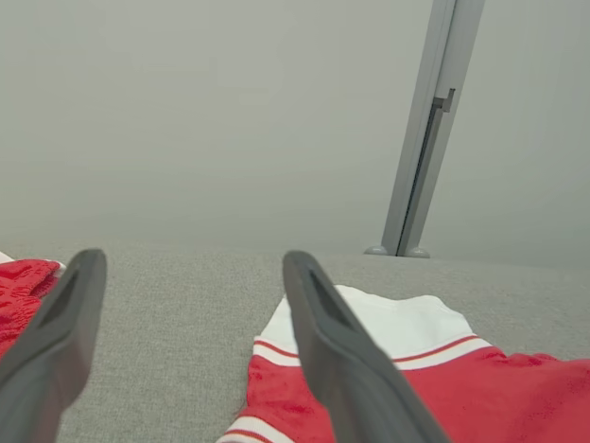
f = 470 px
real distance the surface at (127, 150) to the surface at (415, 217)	18.9 inches
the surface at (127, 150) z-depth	27.7 inches
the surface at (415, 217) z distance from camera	31.7 inches
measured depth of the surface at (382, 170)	29.9 inches
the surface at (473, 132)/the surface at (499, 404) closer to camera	the surface at (499, 404)
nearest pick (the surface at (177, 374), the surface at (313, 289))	the surface at (313, 289)
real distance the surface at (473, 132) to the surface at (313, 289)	28.6 inches
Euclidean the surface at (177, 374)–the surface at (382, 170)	21.5 inches
